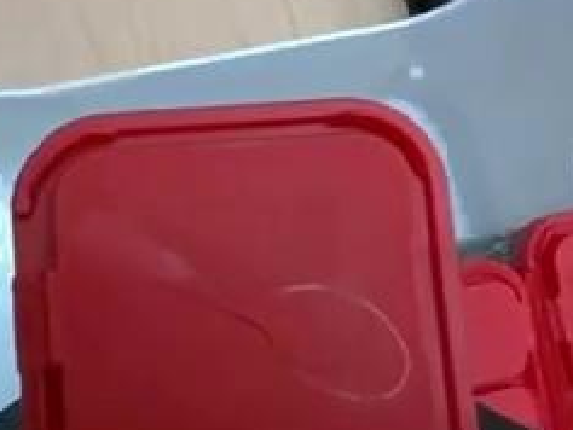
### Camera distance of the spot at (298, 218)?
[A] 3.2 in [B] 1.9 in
A

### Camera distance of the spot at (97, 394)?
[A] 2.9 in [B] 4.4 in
A

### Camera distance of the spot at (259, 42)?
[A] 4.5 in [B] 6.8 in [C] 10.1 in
C

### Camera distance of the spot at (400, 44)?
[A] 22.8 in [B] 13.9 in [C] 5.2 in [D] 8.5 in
D

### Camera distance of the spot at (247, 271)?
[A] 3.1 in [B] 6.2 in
A

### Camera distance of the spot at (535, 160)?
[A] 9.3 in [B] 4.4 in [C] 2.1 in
A

